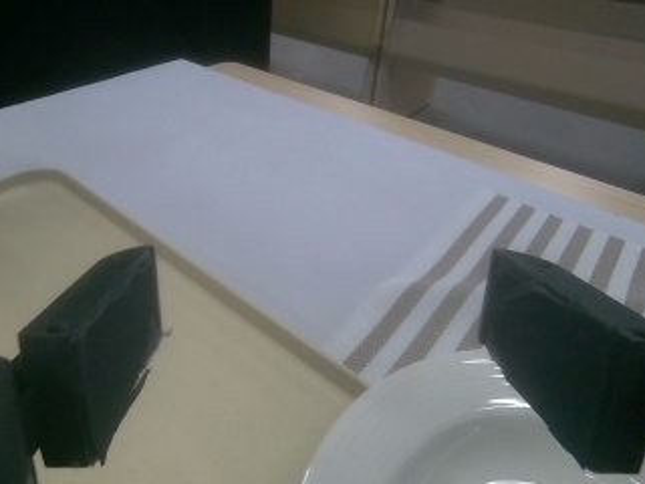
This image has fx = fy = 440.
Taking point (625, 271) as the reference, point (613, 27) is farther away by 96.3 cm.
The distance from the camera to point (99, 388) is 6.4 cm.
The segment joining point (617, 263) and point (43, 392) has a length of 38.9 cm.
Between point (456, 172) and point (617, 263), the object deeper in the scene is point (456, 172).
Point (43, 392) has a depth from the camera of 5.9 cm.
Along the camera's viewing axis, point (154, 27) is 95.8 cm out.
The segment joining point (154, 27) and point (625, 271) has a length of 100.2 cm.
